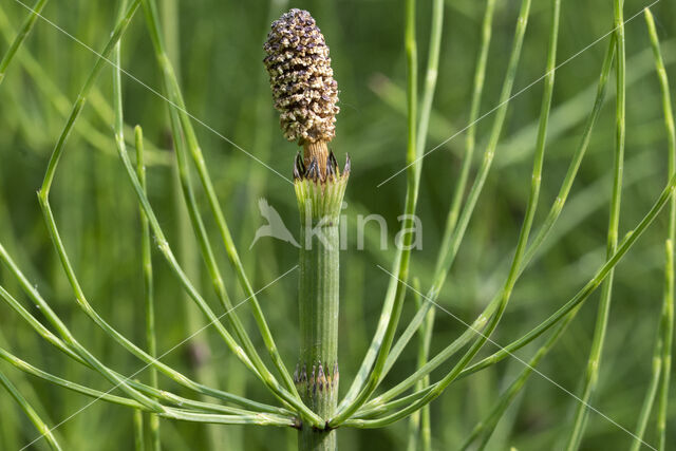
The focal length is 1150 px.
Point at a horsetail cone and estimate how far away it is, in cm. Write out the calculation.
Pixel: (303, 85)
Edges: (288, 11), (322, 177)
Span in pixels = sqrt((322 - 288)^2 + (177 - 11)^2) = 169 px
Real span ≈ 2.2 cm
Depth = focal length * real span / span in pixels = 1150 * 2.2 / 169 = 15.0 cm
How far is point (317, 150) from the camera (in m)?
0.153
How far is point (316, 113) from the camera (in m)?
0.150
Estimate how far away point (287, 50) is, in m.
0.148
